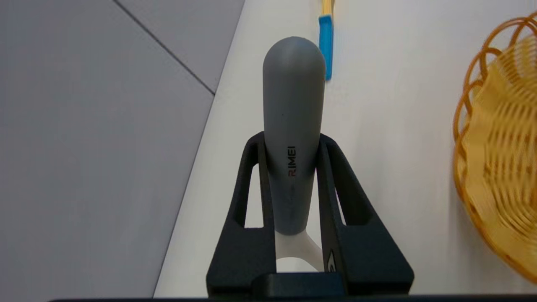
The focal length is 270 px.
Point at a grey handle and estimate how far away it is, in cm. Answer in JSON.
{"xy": [293, 64], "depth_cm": 9.0}
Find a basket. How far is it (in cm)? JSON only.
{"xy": [495, 154], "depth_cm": 19.3}
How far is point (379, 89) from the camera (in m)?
0.271
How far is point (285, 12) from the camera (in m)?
0.367
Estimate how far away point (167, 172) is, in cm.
29.9
